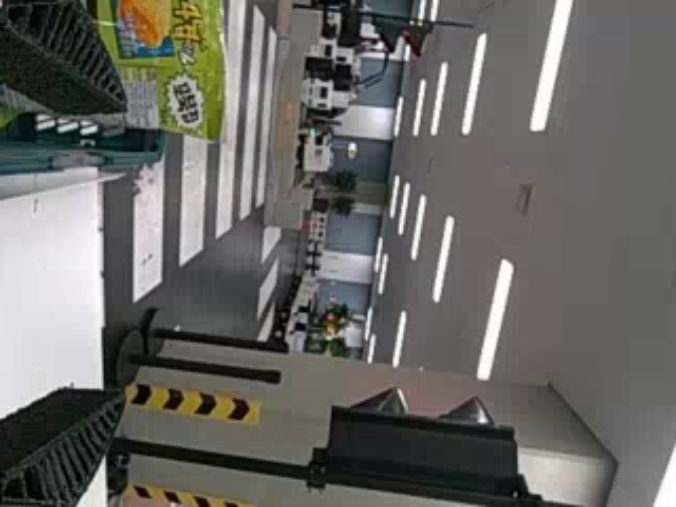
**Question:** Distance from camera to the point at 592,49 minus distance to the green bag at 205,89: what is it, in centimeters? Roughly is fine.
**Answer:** ~284 cm

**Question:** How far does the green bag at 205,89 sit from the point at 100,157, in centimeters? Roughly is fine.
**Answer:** ~13 cm

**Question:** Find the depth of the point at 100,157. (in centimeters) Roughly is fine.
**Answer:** ~37 cm

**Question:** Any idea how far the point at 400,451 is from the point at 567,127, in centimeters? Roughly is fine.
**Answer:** ~281 cm

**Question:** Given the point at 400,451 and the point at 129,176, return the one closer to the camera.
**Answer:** The point at 400,451

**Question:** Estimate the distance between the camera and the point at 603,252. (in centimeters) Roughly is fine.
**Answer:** ~287 cm

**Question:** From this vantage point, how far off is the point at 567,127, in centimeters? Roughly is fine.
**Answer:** ~350 cm

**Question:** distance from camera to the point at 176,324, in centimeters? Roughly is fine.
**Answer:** ~337 cm

